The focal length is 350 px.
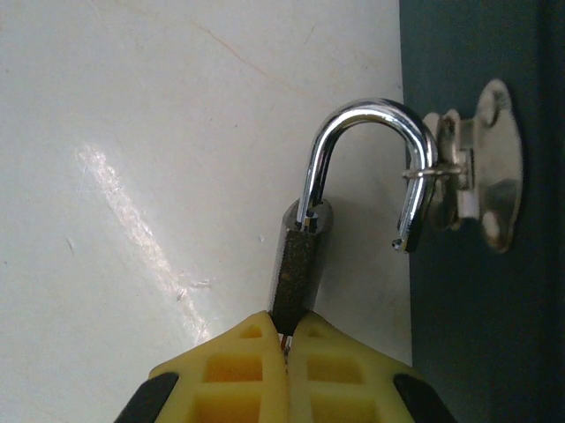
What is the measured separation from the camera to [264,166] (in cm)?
11.4

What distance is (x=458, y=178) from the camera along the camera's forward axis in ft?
0.23

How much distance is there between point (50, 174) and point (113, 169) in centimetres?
2.4

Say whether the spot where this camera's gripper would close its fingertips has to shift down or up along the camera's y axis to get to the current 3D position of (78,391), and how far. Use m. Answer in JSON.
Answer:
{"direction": "down", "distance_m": 0.035}

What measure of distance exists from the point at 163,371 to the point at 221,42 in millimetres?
97

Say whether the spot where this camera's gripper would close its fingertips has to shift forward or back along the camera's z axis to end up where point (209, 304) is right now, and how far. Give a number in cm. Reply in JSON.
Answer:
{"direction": "forward", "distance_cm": 2.7}

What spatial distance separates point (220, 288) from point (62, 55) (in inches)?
3.81

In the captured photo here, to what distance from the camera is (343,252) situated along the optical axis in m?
0.11

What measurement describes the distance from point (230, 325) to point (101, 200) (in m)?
0.06

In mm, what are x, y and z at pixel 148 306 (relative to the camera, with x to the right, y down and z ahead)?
(-47, 34, 123)

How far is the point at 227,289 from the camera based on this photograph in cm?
11.9

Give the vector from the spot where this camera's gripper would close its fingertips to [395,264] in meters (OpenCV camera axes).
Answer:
(0.036, -0.016, 0.018)

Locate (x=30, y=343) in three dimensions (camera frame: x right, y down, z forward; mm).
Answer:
(-95, 50, 131)

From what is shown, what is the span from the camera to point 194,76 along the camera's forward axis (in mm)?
113

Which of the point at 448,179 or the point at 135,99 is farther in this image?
the point at 135,99

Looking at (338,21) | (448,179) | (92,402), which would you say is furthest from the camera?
(92,402)

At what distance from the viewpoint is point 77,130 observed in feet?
0.39

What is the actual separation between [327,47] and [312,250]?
0.217 feet

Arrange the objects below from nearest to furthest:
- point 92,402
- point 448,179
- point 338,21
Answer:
1. point 448,179
2. point 338,21
3. point 92,402

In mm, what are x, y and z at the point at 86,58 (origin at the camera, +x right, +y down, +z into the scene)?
(-66, -52, 117)

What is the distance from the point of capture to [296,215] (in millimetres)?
86

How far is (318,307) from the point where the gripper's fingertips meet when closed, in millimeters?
25

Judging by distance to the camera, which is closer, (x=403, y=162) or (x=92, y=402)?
(x=403, y=162)

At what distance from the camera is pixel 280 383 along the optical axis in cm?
6.1

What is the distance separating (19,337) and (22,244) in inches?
1.44

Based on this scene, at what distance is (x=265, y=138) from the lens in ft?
0.37

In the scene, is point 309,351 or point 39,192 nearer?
point 309,351
